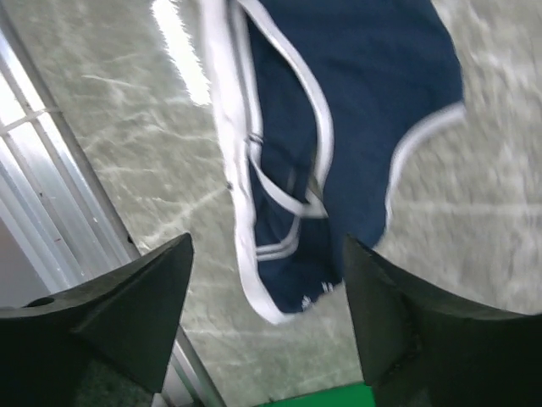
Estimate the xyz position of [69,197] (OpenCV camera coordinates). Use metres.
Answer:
(-0.176, -0.003, 0.281)

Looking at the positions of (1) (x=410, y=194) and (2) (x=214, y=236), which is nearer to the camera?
(1) (x=410, y=194)

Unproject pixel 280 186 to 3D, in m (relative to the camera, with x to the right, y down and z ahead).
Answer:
(0.003, -0.011, 0.243)

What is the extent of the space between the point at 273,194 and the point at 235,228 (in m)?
0.05

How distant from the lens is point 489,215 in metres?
0.27

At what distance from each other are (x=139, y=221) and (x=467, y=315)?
0.882 feet

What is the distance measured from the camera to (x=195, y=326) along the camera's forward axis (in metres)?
0.31

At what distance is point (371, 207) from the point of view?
243mm

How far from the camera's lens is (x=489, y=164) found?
0.831ft

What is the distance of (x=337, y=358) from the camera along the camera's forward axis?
12.35 inches

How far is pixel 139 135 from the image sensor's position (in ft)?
0.86

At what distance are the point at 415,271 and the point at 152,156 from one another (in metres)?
0.24

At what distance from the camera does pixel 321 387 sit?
12.80 inches

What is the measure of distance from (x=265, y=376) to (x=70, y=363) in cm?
29.6

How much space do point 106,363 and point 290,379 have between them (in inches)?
11.27

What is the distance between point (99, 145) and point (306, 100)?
0.17 m

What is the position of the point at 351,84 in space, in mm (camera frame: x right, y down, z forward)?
(49, -79, 223)

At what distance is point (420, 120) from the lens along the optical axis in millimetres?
236

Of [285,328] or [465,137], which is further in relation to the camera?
[285,328]

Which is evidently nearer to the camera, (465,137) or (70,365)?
(70,365)

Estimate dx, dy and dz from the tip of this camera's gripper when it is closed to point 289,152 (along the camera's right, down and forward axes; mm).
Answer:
(14, -54, 90)

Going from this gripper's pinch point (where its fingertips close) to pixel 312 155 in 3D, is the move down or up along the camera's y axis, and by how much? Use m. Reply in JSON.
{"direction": "up", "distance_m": 0.051}

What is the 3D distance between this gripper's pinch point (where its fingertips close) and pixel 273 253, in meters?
0.12

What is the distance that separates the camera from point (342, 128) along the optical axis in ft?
0.77

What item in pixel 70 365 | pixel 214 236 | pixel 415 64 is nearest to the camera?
pixel 70 365

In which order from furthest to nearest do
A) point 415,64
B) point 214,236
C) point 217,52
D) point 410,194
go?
point 214,236
point 410,194
point 217,52
point 415,64

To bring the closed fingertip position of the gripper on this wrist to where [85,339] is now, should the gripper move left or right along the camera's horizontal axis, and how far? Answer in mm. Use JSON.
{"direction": "left", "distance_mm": 35}
